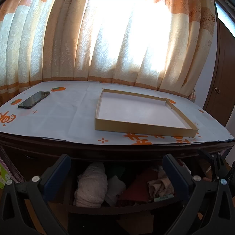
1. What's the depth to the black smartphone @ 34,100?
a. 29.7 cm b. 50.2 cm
a
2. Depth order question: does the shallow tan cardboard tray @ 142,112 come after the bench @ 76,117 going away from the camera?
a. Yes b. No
a
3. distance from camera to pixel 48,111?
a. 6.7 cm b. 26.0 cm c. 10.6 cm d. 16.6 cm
b
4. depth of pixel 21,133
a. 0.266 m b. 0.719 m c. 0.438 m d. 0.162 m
d
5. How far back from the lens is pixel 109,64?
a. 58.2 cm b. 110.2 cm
a
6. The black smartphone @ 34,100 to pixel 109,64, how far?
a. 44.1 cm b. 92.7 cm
a
